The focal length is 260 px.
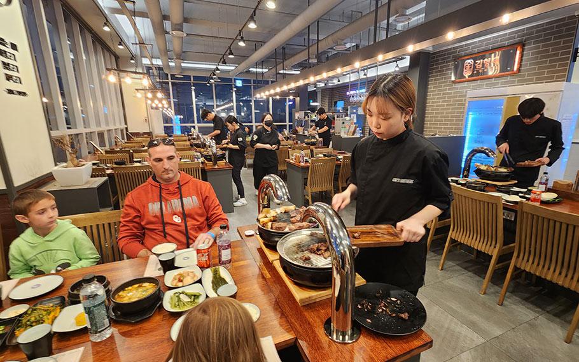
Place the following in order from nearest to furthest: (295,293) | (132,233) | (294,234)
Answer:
(295,293)
(294,234)
(132,233)

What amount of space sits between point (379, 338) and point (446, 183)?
0.79 m

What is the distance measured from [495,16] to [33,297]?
4.01 m

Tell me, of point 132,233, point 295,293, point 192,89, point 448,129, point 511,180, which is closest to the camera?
point 295,293

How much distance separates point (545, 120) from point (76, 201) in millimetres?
5206

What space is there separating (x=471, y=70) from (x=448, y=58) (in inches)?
26.0

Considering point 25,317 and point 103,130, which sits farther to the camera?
point 103,130

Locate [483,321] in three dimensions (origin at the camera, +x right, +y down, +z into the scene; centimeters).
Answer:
(156, 113, 213)

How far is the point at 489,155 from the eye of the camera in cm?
320

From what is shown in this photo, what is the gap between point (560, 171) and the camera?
445cm

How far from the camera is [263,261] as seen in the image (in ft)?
4.69

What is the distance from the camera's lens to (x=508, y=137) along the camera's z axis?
338 centimetres

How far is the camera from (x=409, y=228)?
3.37 ft

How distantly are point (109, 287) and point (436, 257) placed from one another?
323cm

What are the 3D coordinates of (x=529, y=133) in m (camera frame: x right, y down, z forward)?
(2.85, -0.56, 3.14)

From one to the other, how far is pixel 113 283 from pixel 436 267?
3.00 m

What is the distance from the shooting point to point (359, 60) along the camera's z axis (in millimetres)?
4465

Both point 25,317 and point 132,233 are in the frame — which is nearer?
point 25,317

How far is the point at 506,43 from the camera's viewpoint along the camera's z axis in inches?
198

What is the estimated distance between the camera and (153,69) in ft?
32.4

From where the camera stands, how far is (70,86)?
5227 mm

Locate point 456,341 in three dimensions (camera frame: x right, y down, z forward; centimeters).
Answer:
(123, 118, 194)

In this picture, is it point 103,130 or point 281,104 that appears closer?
point 103,130
